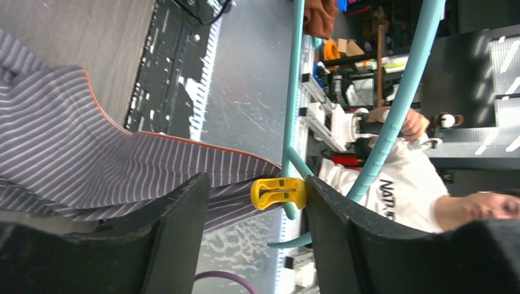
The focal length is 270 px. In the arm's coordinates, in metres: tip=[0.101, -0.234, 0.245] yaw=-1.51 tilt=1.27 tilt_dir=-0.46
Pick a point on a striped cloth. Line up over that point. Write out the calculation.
Striped cloth: at (85, 171)
Spot straight below the gripper: (255, 180)
Gap right in the picture ≈ 0.004 m
Gap up in the picture ≈ 0.007 m
Picture right, in the arm's axes = (cos(yaw), sin(yaw)) = (cos(-1.51), sin(-1.51)) = (0.061, -0.998)
Picture up, in the arm's axes = (-sin(yaw), cos(yaw)) = (0.998, 0.061)
Move = gap right × picture right + gap up × picture up = 0.004 × (0.061, -0.998) + 0.007 × (0.998, 0.061) = (0.007, -0.004) m
New position = tip + move = (0.101, -0.234) + (0.007, -0.004) = (0.108, -0.238) m
Distance to move = √(0.007² + (-0.004)²) = 0.008 m
Lined up to begin with (within 0.02 m)? 0.008 < 0.02, so yes
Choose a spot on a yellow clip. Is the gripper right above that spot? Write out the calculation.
Yellow clip: at (282, 189)
Spot straight below the gripper: (255, 180)
Gap right in the picture ≈ 0.003 m
Gap up in the picture ≈ -0.005 m
Picture right, in the arm's axes = (cos(yaw), sin(yaw)) = (cos(-1.51), sin(-1.51)) = (0.061, -0.998)
Picture up, in the arm's axes = (-sin(yaw), cos(yaw)) = (0.998, 0.061)
Move = gap right × picture right + gap up × picture up = 0.003 × (0.061, -0.998) + (-0.005) × (0.998, 0.061) = (-0.005, -0.003) m
New position = tip + move = (0.101, -0.234) + (-0.005, -0.003) = (0.096, -0.237) m
Distance to move = √((-0.005)² + (-0.003)²) = 0.006 m
Lined up (within 0.02 m)? 0.006 < 0.02, so yes
